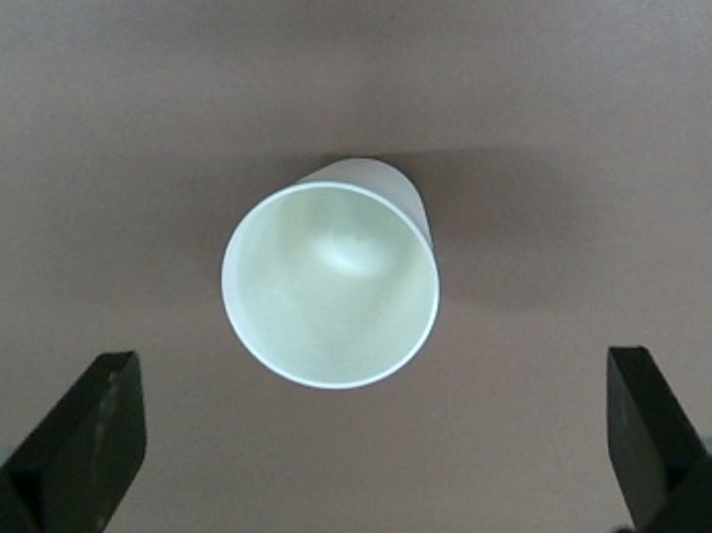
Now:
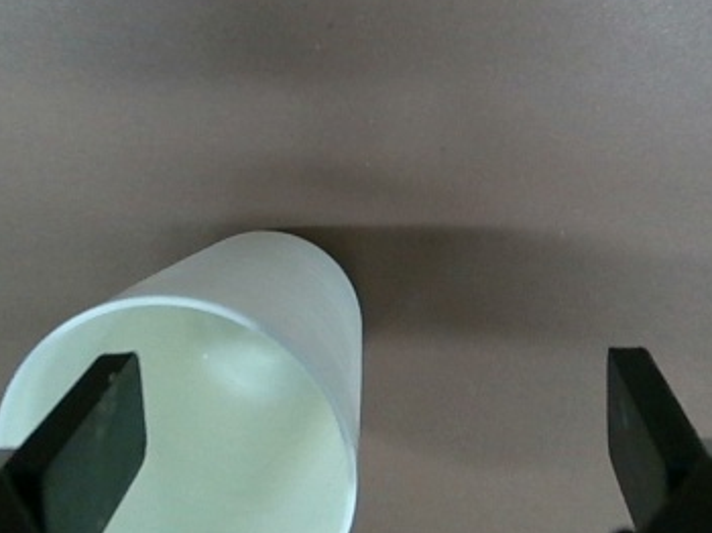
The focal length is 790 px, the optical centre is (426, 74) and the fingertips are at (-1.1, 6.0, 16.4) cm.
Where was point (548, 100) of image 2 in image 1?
[543, 58]
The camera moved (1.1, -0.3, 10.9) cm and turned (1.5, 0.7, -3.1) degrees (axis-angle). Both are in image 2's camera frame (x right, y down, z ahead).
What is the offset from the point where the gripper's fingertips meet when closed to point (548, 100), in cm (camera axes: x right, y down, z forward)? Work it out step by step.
Same point in image 1: (543, 58)
Lens distortion: small, but the point shifts too little to triangulate reliably
Estimated depth: about 22.9 cm
Right of the camera = (x - centre x) * depth / focal length = (548 - 426) * 22.9 / 790 = 3.5 cm
Down from the camera = (y - centre y) * depth / focal length = (100 - 74) * 22.9 / 790 = 0.8 cm
Offset = (right, down, depth) - fingertips = (3.5, 0.8, 22.9) - (-1.1, 6.0, 16.4) = (4.6, -5.2, 6.5) cm
Between the fingers? no
